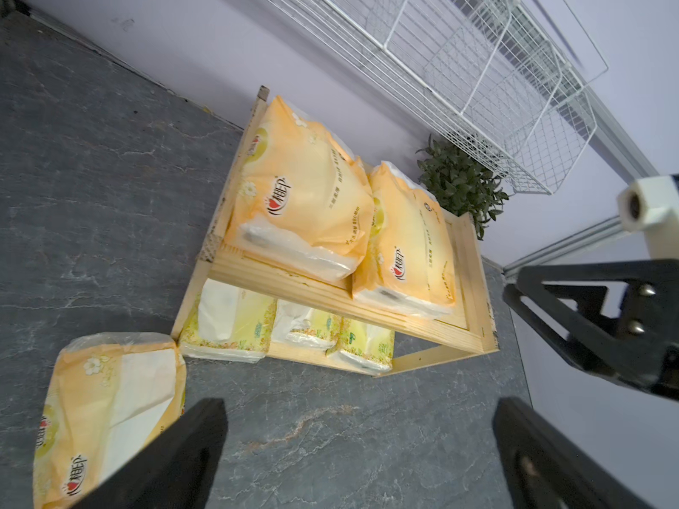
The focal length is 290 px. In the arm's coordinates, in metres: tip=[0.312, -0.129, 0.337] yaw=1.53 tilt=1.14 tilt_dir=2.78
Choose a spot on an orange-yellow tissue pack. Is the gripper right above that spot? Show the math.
Orange-yellow tissue pack: pixel (304, 202)
Spot straight below the gripper: (190, 436)
Offset right in the picture ≈ -0.001 m
Offset up in the picture ≈ 0.131 m
Picture right, in the arm's axes = (cos(yaw), sin(yaw)) = (cos(1.53), sin(1.53)) = (0.041, 0.999)
Picture up, in the arm's axes = (-sin(yaw), cos(yaw)) = (-0.999, 0.041)
Move = offset right × picture right + offset up × picture up = -0.001 × (0.041, 0.999) + 0.131 × (-0.999, 0.041) = (-0.131, 0.004) m
New position = tip + move = (0.312, -0.129) + (-0.131, 0.004) = (0.181, -0.125) m
Length of the move = √((-0.131)² + 0.004²) = 0.131 m
Lined up (within 0.02 m)? 0.131 ≥ 0.02, so no
